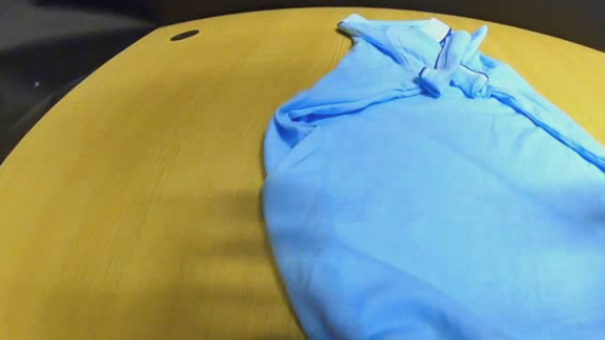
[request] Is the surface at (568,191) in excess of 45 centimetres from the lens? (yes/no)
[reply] No
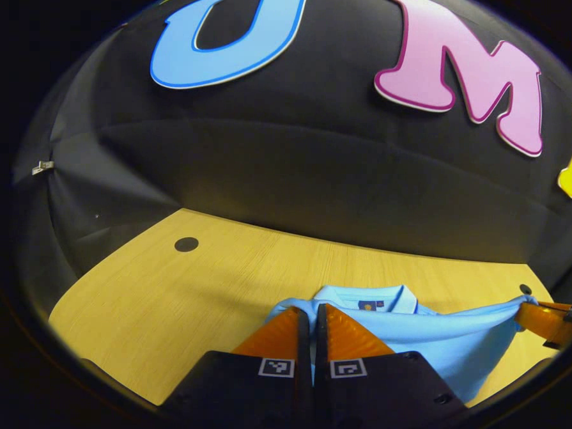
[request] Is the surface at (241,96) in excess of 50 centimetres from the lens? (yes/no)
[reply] No
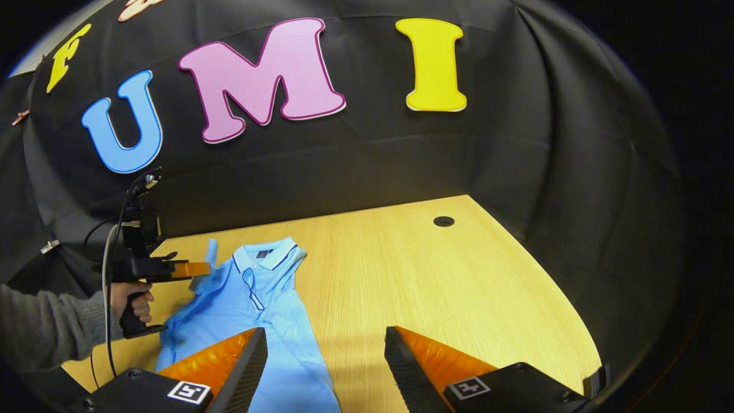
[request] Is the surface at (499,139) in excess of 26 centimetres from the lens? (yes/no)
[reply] Yes
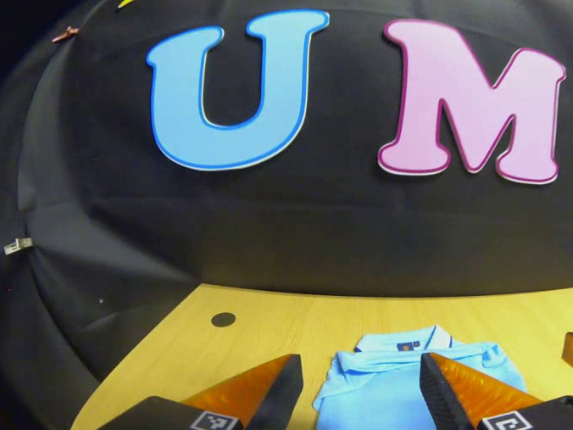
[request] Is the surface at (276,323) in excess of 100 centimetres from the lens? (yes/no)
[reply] No
